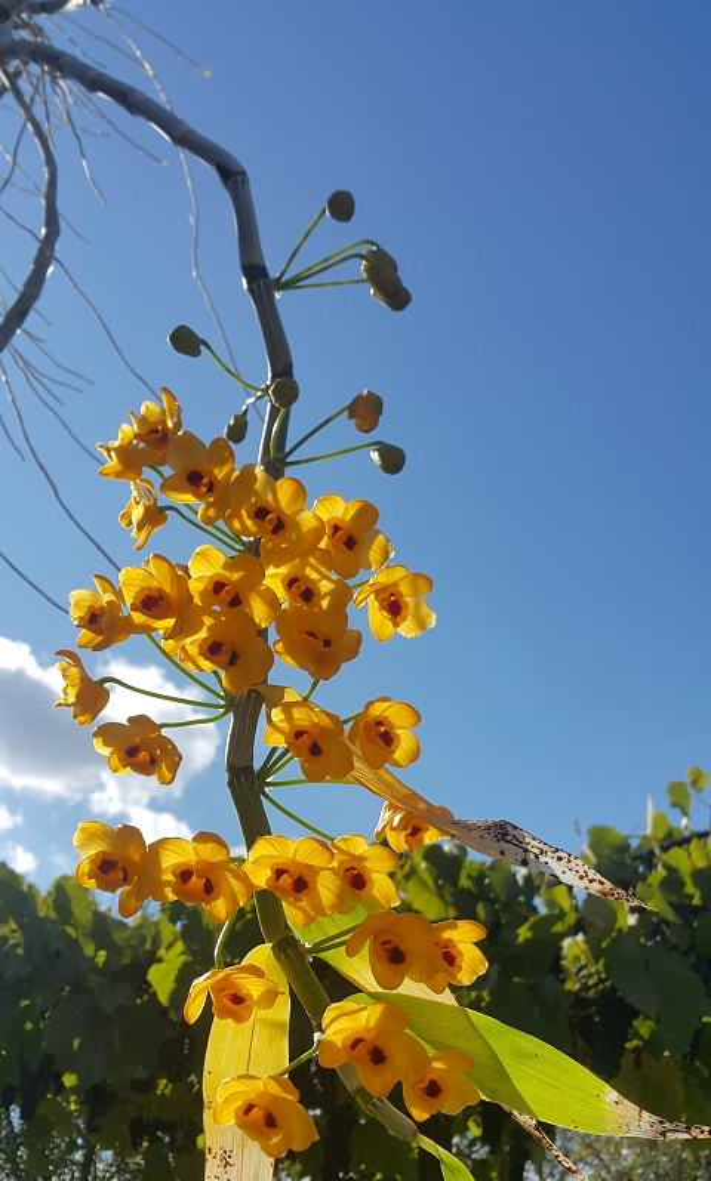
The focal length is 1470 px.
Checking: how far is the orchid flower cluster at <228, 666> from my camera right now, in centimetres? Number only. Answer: 65.5
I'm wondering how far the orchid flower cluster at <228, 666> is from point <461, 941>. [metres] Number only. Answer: 0.161
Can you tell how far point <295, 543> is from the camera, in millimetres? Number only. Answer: 682
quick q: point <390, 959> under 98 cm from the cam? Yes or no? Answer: Yes
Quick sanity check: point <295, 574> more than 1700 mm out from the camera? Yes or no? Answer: No
